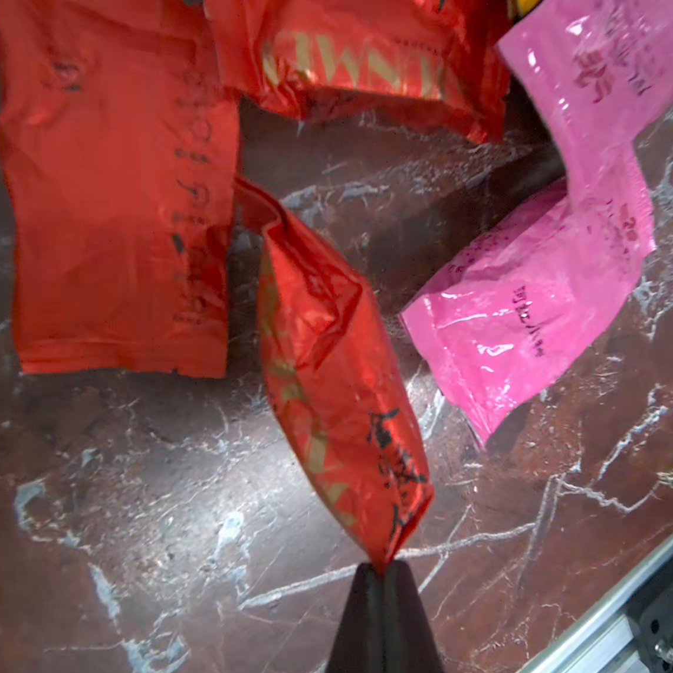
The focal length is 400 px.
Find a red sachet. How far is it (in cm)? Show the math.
Position in the image: (336, 389)
Endpoints: (268, 389), (391, 348)
Size in pixels = √((391 − 268)² + (389 − 348)²) = 130 px
Physical size ≈ 2.9 cm
Distance = focal length × physical size / size in pixels = 400 × 2.9 / 130 = 8.9 cm
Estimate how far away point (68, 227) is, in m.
0.10
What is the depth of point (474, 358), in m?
0.13
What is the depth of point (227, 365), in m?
0.14
